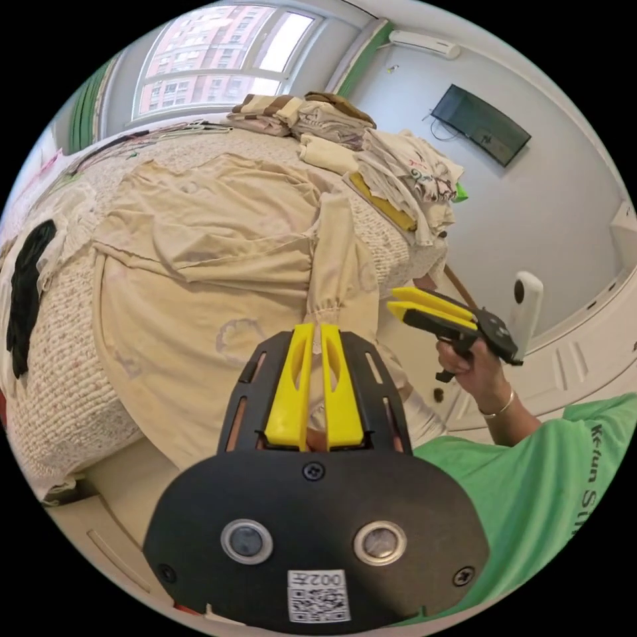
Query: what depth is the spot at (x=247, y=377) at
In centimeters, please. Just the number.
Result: 8.2
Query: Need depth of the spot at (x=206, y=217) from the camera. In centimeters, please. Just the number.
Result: 24.2
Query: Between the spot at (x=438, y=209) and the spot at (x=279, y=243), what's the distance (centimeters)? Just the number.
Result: 51.5
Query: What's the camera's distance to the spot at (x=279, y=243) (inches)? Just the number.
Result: 9.8
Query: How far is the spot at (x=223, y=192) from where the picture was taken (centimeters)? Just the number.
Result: 29.8
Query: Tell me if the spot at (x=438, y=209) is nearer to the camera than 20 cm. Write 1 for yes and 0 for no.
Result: 0
